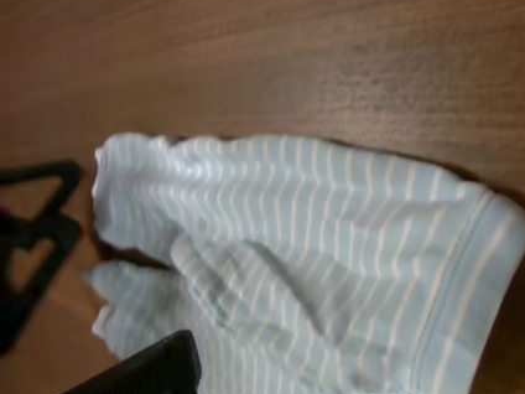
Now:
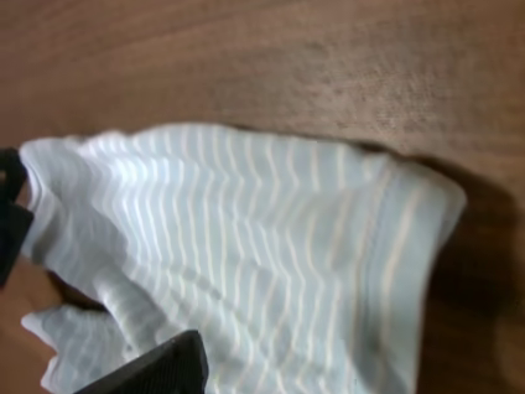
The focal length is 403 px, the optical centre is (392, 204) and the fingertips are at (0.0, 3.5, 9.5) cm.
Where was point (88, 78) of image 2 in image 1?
[154, 73]
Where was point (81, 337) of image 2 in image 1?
[137, 290]
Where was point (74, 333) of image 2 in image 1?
[131, 287]
